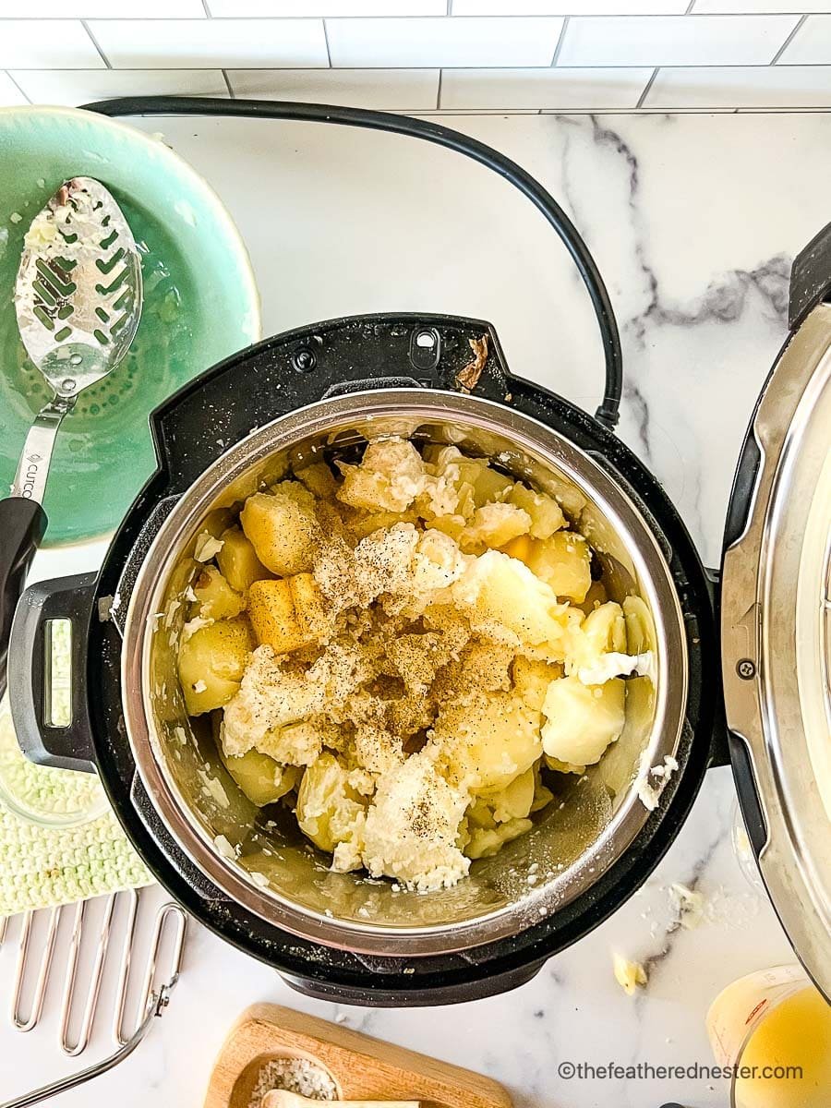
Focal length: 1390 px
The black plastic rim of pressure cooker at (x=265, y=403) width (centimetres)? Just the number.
29.5
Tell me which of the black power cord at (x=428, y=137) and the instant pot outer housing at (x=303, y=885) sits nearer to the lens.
instant pot outer housing
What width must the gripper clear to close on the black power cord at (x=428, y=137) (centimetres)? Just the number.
0.8
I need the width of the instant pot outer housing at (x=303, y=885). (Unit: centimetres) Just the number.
29.6
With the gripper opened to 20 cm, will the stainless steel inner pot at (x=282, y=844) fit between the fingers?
No
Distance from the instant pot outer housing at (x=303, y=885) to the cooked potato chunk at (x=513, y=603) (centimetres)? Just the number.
15.7
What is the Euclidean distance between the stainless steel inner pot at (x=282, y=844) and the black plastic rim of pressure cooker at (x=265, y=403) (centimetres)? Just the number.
20.6
